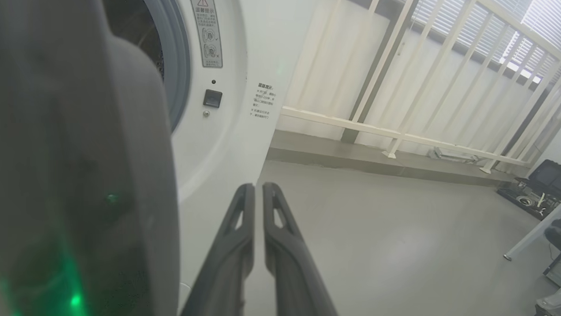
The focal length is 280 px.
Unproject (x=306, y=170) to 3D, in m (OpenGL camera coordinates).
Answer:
(0.128, -0.063, -1.420)

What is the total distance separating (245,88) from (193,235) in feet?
0.796

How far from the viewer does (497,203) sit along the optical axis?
75.95 inches

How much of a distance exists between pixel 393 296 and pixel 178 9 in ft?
2.892

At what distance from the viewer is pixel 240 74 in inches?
14.10

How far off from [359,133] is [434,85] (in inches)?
20.42

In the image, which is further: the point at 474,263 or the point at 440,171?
the point at 440,171

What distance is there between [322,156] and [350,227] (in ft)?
1.675

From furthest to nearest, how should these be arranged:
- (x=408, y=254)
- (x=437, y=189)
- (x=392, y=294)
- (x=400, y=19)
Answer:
(x=437, y=189) → (x=400, y=19) → (x=408, y=254) → (x=392, y=294)

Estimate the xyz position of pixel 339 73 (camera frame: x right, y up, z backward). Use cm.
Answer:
(30.5, 44.0, -149.3)

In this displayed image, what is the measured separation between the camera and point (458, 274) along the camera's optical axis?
102.7 centimetres

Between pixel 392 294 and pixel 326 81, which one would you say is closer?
pixel 392 294

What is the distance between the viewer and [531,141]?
236.2 centimetres

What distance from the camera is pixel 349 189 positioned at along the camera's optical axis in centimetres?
137.7

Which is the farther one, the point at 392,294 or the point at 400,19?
the point at 400,19

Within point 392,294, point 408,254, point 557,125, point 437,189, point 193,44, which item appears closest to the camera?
point 193,44

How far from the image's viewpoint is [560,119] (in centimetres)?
235.8

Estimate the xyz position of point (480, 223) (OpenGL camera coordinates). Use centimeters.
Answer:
(105.7, -34.6, -151.9)

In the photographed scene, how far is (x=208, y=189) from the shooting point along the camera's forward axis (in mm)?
410

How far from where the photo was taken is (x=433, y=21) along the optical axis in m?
1.518

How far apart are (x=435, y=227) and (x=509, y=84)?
4.524 feet

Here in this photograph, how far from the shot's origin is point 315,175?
1391mm

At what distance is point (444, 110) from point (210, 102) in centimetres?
191.9
